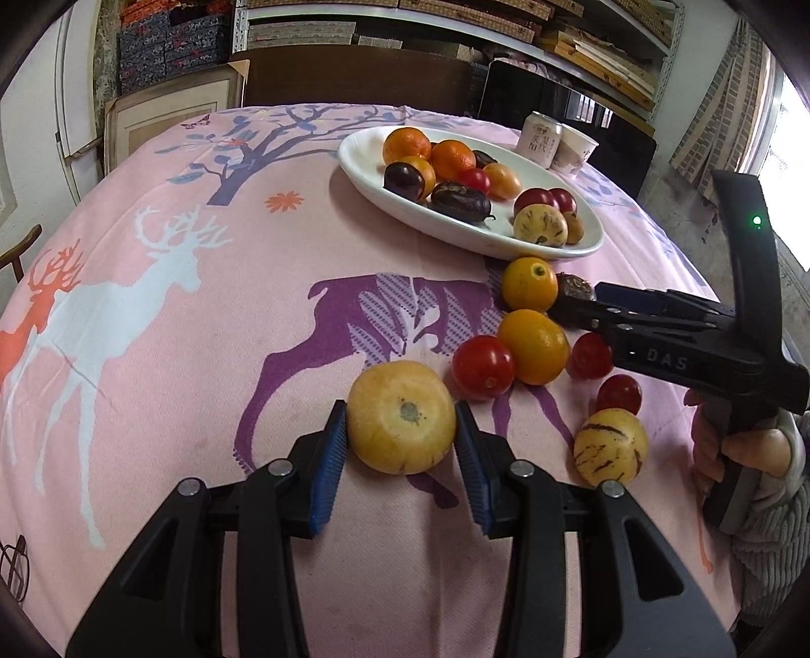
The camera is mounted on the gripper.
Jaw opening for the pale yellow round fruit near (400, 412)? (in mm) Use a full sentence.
In reality, the pale yellow round fruit near (400, 412) is 38 mm wide.
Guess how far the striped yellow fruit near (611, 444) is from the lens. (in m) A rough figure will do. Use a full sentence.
Seen from the camera, the striped yellow fruit near (611, 444) lies at a depth of 0.11 m.
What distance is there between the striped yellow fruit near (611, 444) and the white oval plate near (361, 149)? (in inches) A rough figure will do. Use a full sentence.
The straight-line distance between the striped yellow fruit near (611, 444) and the white oval plate near (361, 149) is 12 in.
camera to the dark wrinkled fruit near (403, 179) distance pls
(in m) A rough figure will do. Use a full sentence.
In camera coordinates, the dark wrinkled fruit near (403, 179) has a depth of 0.19 m.
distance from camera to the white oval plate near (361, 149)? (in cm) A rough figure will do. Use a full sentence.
The camera sees the white oval plate near (361, 149) at a depth of 26 cm.
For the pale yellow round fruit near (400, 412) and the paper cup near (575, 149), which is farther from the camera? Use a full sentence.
When the pale yellow round fruit near (400, 412) and the paper cup near (575, 149) are compared by camera distance, the farther is the paper cup.
